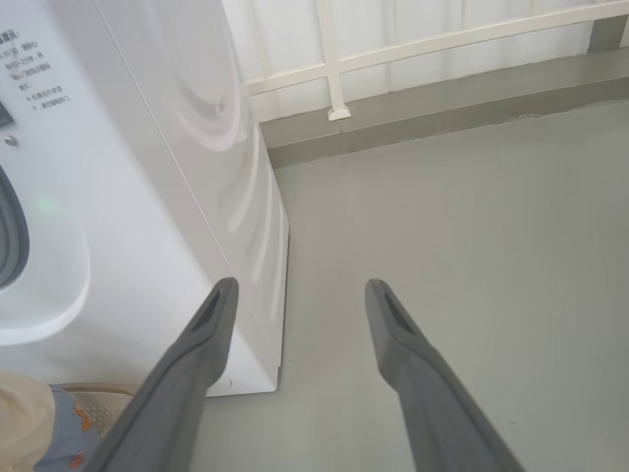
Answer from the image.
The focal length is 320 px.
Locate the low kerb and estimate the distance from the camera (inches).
(462,105), 41 inches
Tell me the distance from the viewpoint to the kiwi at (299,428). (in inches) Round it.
not in the image
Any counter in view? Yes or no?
no
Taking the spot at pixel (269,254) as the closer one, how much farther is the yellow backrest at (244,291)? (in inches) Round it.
yellow backrest not visible
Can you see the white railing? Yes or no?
yes
